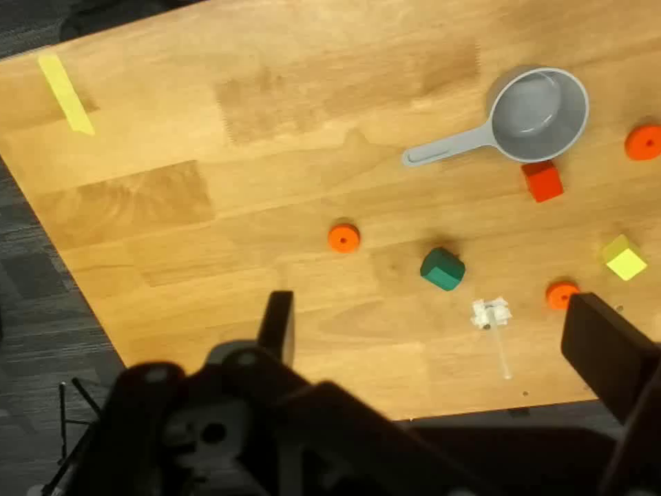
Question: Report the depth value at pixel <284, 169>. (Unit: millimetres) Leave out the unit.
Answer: 567

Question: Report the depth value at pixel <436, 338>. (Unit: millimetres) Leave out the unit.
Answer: 666

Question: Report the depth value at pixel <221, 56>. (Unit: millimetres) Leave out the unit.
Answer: 513

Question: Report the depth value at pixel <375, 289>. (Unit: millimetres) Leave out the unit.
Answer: 636

